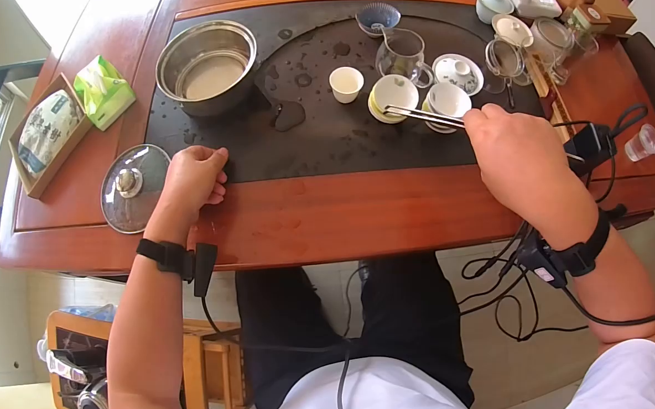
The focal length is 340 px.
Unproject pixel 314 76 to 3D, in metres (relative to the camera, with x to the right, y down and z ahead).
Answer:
(-0.027, -0.227, 0.579)

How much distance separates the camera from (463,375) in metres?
0.532

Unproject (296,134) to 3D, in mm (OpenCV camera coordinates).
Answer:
(-51, -114, 546)

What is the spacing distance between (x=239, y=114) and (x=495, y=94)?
1.586 feet

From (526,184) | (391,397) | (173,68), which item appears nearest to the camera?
(526,184)

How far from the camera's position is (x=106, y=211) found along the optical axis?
500mm

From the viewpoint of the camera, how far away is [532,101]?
0.562 m

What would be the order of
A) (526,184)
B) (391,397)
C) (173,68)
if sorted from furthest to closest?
(173,68)
(391,397)
(526,184)

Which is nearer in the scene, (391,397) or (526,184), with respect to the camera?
(526,184)

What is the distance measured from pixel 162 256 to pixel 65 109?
46.0 cm

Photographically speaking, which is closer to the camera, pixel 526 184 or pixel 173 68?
pixel 526 184

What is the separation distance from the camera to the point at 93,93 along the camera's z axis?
1.658 feet

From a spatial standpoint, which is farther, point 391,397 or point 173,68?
point 173,68

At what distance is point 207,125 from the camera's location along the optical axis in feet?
1.784

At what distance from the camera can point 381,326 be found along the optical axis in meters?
0.571

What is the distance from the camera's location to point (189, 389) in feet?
1.749

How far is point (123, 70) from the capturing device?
0.582 metres

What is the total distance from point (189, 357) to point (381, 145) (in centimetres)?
51.3

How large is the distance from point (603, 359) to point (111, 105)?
810 millimetres

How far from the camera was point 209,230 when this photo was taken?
1.607 ft

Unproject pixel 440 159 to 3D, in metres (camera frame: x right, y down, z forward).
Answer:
(0.180, -0.072, 0.523)

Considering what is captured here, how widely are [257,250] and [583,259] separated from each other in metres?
0.410

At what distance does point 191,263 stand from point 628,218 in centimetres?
85.3
